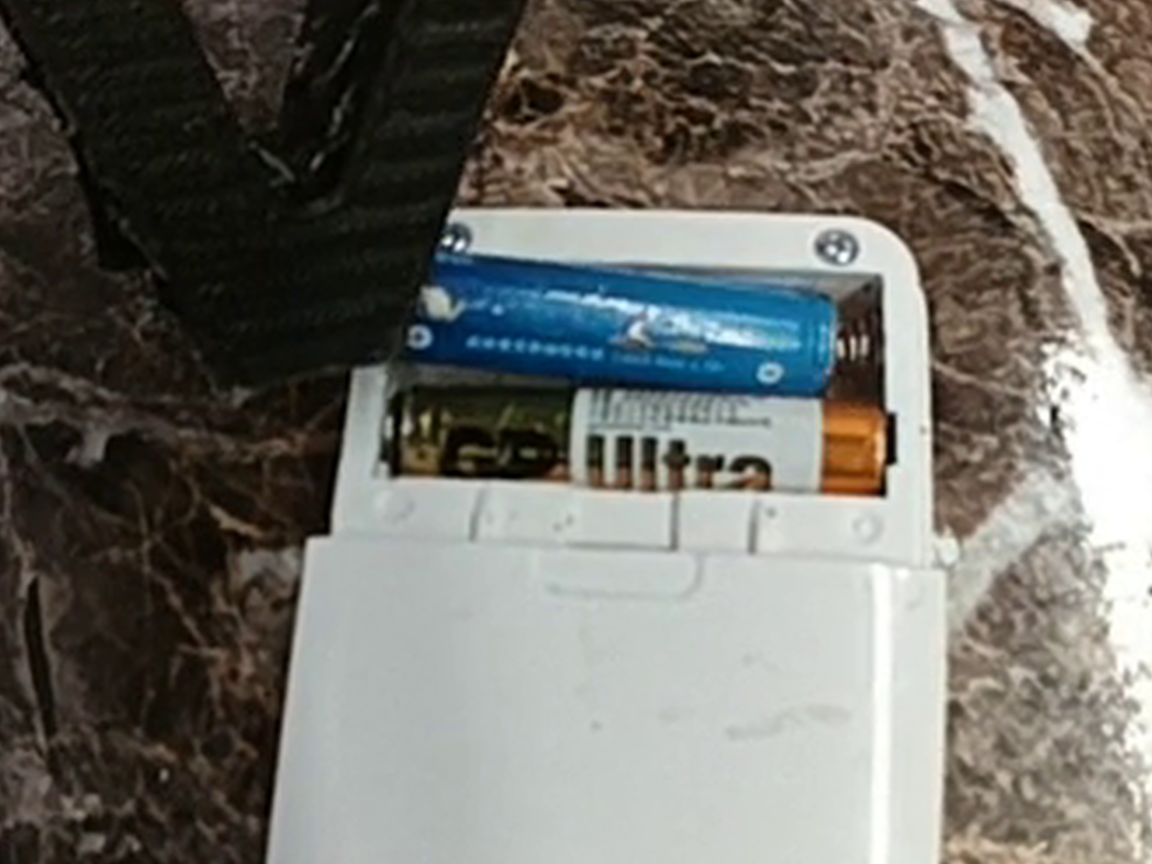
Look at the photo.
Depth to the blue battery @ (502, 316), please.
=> 105 mm.
